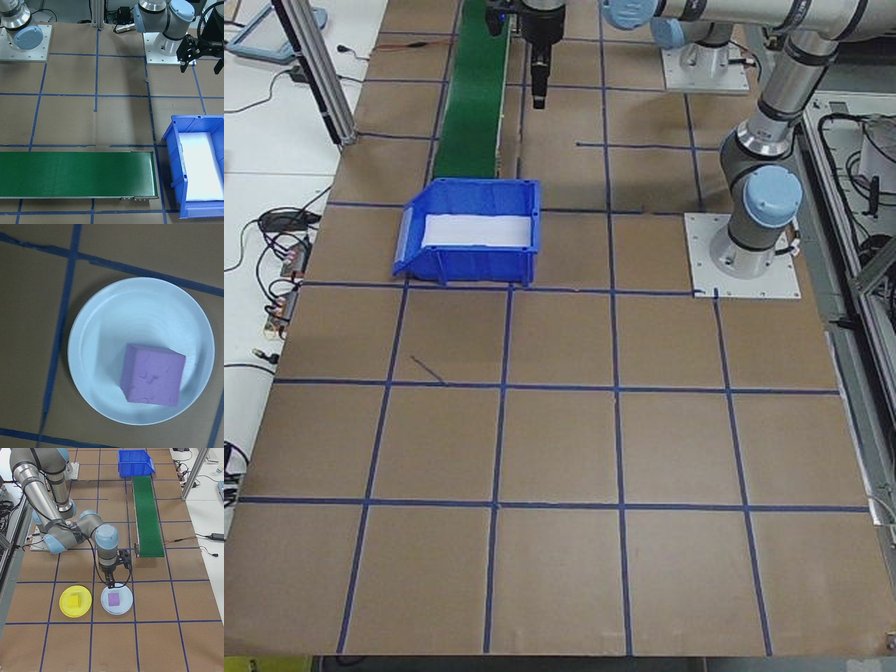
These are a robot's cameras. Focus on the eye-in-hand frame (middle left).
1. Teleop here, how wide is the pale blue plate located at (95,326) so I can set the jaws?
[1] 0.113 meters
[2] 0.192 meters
2
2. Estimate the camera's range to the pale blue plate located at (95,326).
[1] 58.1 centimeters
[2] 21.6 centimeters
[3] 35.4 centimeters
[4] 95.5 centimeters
3
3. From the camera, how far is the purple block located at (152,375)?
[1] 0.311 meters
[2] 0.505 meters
1
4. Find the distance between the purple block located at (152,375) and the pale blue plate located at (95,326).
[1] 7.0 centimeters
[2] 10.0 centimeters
2
